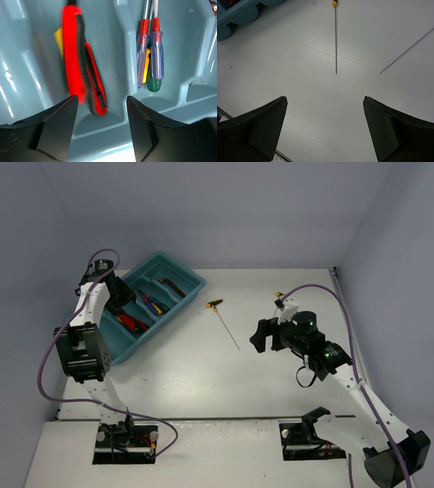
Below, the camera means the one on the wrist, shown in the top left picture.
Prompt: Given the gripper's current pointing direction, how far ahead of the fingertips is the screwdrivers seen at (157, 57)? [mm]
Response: 100 mm.

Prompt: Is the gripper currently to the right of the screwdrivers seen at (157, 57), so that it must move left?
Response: Nope.

